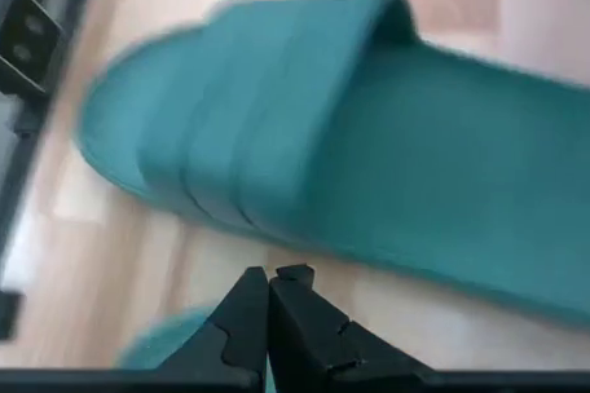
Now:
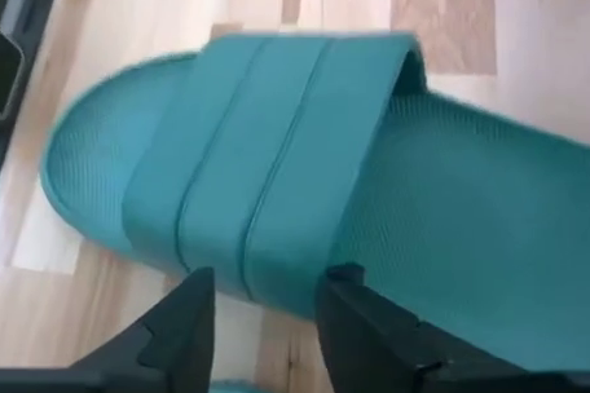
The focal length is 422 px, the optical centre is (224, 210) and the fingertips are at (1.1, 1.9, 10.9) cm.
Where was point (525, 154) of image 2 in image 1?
[516, 93]
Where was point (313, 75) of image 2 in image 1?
[293, 30]
